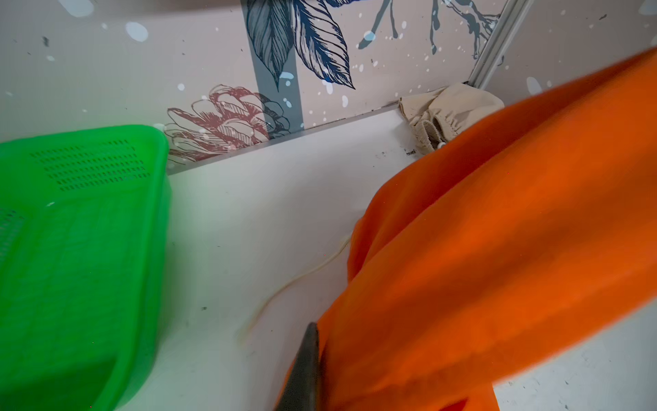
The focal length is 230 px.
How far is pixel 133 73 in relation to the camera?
1.161 feet

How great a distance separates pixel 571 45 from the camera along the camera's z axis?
0.514 metres

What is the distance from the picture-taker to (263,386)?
0.266m

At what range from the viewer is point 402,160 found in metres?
0.490

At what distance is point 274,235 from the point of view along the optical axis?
0.376m

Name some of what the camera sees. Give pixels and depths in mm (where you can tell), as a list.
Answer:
- orange cloth [498, 249]
- beige shorts [444, 114]: 499 mm

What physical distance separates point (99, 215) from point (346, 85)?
526 millimetres

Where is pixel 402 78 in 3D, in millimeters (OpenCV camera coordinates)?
(199, -298, 604)

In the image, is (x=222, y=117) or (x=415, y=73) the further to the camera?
(x=415, y=73)

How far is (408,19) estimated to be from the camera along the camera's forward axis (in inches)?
19.74

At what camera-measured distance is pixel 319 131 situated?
534mm

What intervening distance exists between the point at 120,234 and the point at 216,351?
238mm

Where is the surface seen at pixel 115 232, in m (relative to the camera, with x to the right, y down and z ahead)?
(-0.331, 0.048, 0.360)

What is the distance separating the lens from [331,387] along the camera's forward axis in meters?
0.068

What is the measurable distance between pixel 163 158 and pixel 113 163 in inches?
5.19

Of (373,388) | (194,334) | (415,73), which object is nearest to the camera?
(373,388)

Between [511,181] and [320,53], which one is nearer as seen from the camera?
[511,181]

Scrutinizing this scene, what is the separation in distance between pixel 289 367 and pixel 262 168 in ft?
1.041
